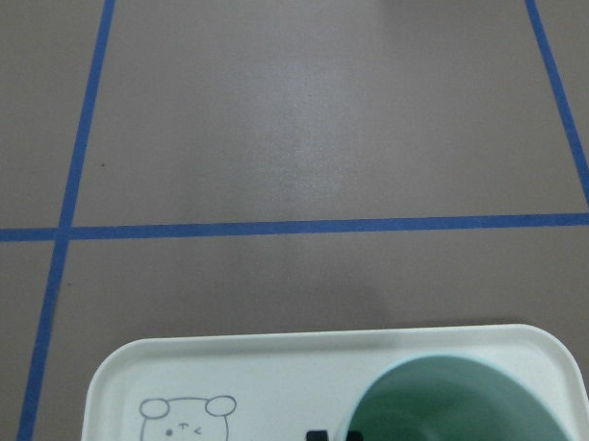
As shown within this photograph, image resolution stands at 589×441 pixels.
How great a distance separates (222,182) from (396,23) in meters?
0.222

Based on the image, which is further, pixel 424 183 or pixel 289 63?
pixel 289 63

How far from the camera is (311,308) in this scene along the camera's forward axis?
308 millimetres

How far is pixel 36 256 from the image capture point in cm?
32.1

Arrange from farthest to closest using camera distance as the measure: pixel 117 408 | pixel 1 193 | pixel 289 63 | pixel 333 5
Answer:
pixel 333 5
pixel 289 63
pixel 1 193
pixel 117 408

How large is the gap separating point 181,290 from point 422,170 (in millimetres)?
205

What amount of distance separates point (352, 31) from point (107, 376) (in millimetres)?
344

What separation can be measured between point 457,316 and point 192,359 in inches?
7.17

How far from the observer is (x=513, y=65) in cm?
39.0

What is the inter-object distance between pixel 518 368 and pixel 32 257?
345mm

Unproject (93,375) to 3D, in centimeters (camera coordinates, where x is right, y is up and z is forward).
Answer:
(-13.1, -10.1, 29.1)

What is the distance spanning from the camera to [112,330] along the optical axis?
302mm

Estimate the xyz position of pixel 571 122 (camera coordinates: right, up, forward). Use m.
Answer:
(0.230, 0.082, 0.367)

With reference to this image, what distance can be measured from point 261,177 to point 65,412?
0.206 m

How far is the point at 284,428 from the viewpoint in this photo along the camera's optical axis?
10.88 inches

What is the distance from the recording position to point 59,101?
0.371 m

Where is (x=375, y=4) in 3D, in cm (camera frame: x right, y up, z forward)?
(7.7, 20.4, 41.6)

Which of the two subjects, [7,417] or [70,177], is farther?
[70,177]

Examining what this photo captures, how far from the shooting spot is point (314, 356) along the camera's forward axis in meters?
0.293

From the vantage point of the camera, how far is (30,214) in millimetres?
333

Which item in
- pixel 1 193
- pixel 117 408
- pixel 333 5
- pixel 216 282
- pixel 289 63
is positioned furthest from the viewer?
pixel 333 5

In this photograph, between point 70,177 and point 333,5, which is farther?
point 333,5

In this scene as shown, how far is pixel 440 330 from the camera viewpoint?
0.297 meters
